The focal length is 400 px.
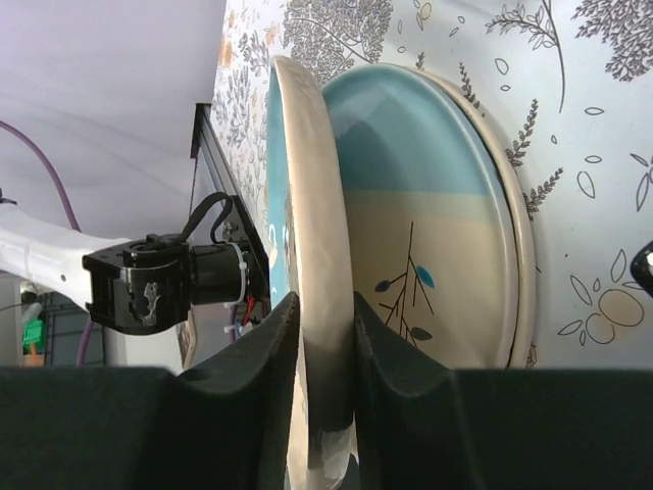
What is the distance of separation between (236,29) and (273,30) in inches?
4.80

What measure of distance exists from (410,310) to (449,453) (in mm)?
145

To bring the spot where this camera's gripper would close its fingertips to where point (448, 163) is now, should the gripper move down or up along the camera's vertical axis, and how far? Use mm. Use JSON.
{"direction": "up", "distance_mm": 53}

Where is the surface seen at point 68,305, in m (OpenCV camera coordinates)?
(-1.590, 0.346, 2.446)

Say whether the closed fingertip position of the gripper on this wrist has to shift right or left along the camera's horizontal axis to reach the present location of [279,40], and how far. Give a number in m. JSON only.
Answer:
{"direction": "left", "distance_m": 0.040}

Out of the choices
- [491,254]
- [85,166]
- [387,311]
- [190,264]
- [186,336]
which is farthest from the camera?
[186,336]

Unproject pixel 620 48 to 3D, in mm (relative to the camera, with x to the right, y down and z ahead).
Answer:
(90, -62, 122)

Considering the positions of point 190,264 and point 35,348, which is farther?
point 35,348

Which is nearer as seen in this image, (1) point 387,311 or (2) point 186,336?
(1) point 387,311

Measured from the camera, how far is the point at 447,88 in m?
0.17

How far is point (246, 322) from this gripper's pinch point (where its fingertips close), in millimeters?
294

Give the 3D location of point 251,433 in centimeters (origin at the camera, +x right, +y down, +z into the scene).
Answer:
(-1.2, 3.0, 6.4)

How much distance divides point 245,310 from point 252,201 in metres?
0.12

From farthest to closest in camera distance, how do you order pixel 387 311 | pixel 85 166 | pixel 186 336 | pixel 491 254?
pixel 186 336
pixel 85 166
pixel 387 311
pixel 491 254

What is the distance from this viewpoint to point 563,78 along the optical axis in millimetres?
137

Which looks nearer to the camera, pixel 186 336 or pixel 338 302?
pixel 338 302

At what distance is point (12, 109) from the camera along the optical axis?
1.692 ft

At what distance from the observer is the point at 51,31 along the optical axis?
1.553 feet

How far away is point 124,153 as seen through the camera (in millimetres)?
611

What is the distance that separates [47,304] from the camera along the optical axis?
2408 millimetres

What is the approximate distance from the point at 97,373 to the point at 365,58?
24.1cm

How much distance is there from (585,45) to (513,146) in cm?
3.9

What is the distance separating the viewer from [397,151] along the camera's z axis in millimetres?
188

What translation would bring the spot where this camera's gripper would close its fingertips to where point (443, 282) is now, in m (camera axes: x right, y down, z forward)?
(0.050, -0.005, 0.018)

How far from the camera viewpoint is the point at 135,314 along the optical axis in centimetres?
35.0

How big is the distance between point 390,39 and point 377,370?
0.644 ft

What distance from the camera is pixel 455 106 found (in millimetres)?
153
